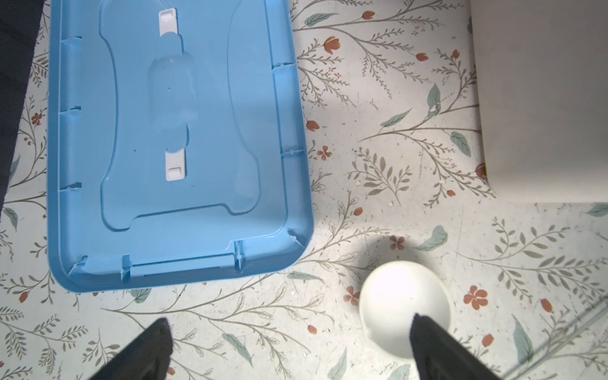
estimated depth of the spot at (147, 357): 7.6cm.
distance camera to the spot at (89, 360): 21.5cm.
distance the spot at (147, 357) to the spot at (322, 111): 20.1cm.
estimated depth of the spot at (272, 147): 21.9cm.
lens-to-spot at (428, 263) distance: 20.3cm.
